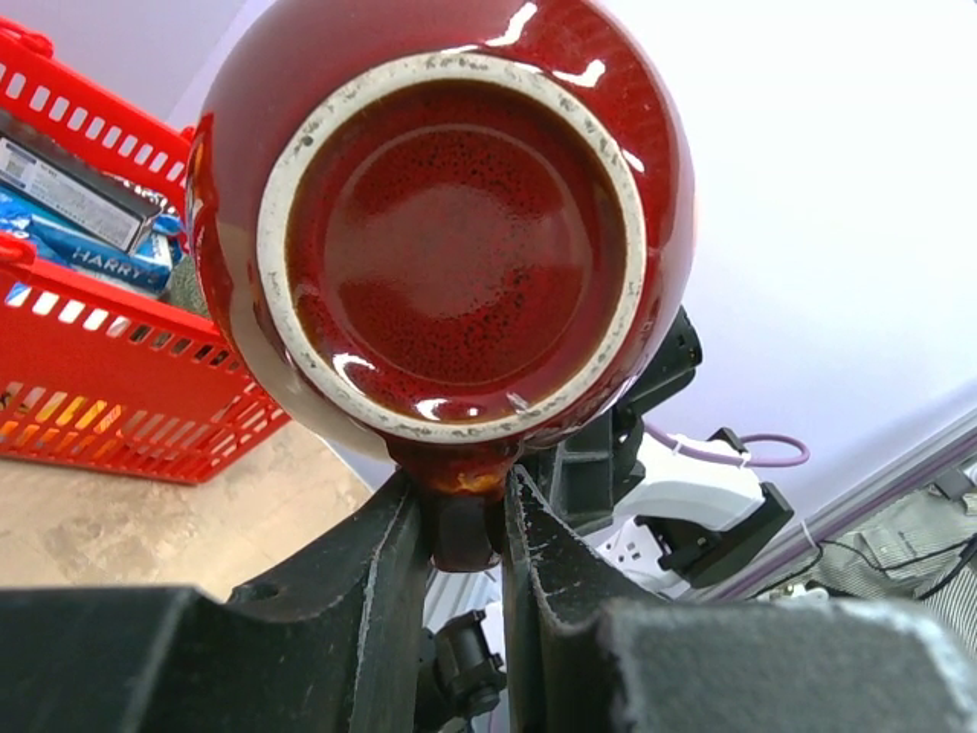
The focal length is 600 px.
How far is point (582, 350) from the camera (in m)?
0.097
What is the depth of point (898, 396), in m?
0.733
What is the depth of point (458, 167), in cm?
9.0
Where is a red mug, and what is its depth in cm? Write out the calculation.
Pixel: (438, 209)
Endpoints: (270, 394), (629, 38)
Apparent span = √((629 - 270)² + (394 - 38)²) = 506 px
True span ≈ 8.1 cm
Depth = focal length · true span / apparent span = 600 · 8.1 / 506 = 9.6 cm
